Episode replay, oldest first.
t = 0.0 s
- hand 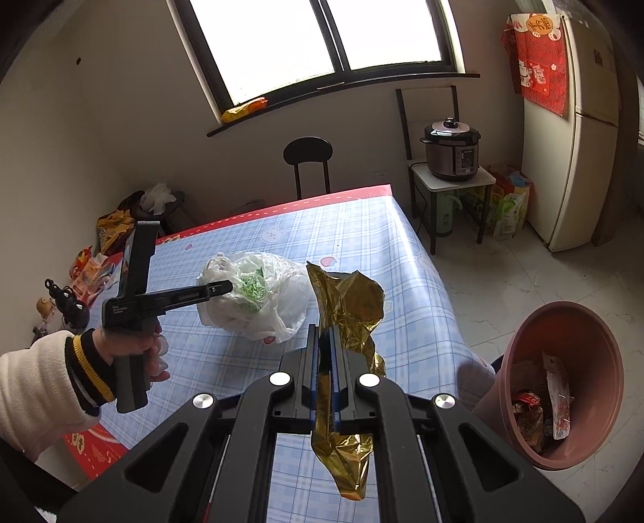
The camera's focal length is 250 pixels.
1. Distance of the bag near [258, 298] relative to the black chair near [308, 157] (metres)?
0.851
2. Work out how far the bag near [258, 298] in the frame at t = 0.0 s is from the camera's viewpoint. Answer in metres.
0.311
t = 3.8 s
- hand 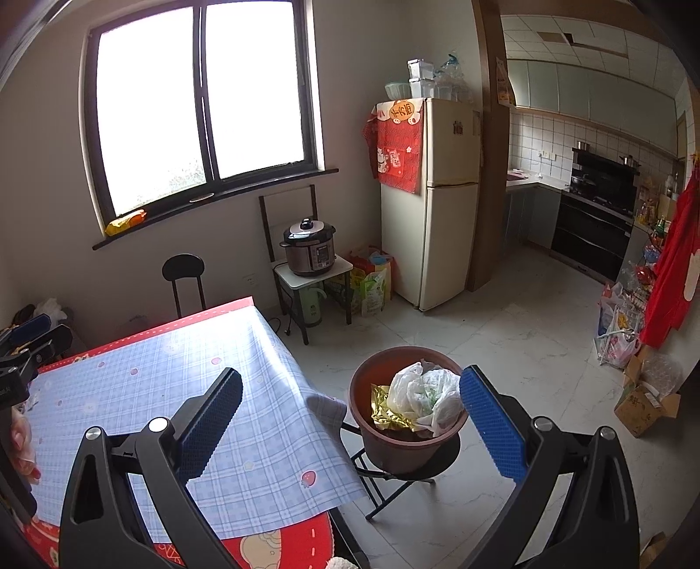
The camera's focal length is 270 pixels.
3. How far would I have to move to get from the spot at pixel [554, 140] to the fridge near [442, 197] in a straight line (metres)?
2.513
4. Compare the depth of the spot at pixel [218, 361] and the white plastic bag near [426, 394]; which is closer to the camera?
white plastic bag near [426, 394]
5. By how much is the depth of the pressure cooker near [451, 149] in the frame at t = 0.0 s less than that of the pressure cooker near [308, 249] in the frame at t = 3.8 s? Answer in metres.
0.488
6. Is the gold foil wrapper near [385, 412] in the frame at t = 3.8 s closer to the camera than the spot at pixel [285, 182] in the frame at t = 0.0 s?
yes
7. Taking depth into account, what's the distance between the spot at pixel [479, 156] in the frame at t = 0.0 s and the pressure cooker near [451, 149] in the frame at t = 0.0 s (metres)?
0.601
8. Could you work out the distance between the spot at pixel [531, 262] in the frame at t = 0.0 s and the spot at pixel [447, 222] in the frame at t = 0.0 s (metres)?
0.589
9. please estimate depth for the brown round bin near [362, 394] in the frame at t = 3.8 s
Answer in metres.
0.561
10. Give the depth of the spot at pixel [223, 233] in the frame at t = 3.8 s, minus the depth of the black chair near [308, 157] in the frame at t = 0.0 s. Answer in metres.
0.450
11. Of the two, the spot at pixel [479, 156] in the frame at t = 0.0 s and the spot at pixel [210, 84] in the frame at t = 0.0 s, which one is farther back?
spot at pixel [479, 156] in the frame at t = 0.0 s
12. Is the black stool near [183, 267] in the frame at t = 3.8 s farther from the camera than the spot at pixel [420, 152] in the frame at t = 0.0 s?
no
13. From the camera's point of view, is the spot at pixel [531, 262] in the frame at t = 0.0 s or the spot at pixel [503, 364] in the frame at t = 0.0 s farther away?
spot at pixel [531, 262] in the frame at t = 0.0 s
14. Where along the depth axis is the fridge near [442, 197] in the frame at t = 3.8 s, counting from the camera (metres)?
1.405
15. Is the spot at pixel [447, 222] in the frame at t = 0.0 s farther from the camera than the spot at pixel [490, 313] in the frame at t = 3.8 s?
no
